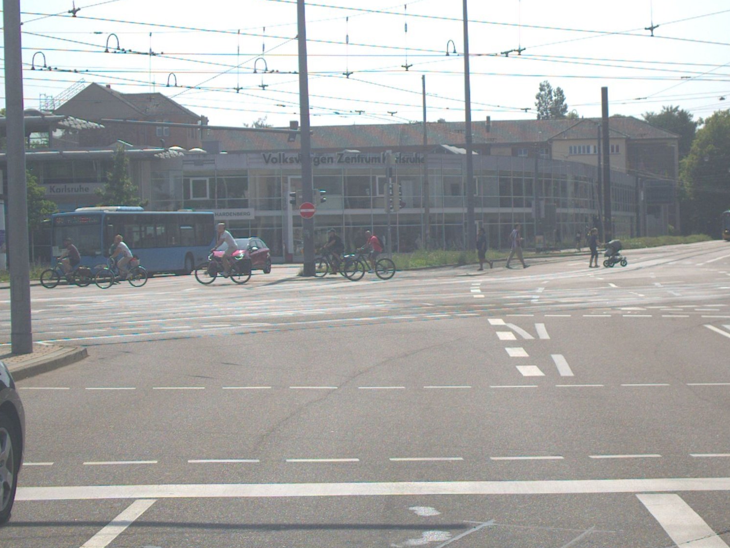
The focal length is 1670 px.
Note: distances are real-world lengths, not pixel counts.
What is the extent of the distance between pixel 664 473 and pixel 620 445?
60.8 inches

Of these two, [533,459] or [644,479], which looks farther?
[533,459]

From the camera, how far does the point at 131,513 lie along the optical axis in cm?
935

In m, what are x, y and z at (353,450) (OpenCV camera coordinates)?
(-0.08, 1.27, 12.07)

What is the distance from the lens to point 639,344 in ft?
77.7

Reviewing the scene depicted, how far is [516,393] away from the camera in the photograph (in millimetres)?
16690

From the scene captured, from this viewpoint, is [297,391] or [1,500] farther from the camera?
[297,391]

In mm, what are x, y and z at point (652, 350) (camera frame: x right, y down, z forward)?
(3922, 1029, 22777)

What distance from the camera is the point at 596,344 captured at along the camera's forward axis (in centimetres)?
2385

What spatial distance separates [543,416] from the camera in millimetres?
14586

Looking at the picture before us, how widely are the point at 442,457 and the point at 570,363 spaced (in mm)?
9249

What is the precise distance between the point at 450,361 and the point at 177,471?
10.2 metres

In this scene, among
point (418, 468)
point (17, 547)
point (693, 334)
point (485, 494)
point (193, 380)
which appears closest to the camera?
point (17, 547)

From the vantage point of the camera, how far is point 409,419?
557 inches

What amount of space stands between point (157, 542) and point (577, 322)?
19960 mm

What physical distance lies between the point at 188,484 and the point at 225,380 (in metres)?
7.51

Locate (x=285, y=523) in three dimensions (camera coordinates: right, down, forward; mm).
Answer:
(-434, 1355, 9102)

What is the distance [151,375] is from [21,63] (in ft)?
14.4

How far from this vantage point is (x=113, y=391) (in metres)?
16.9

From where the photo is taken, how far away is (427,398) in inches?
640

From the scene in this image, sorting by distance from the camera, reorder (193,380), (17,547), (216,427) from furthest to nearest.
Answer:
(193,380) > (216,427) > (17,547)

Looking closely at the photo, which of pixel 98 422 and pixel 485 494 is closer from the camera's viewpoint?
pixel 485 494

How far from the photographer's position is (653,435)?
13.2m
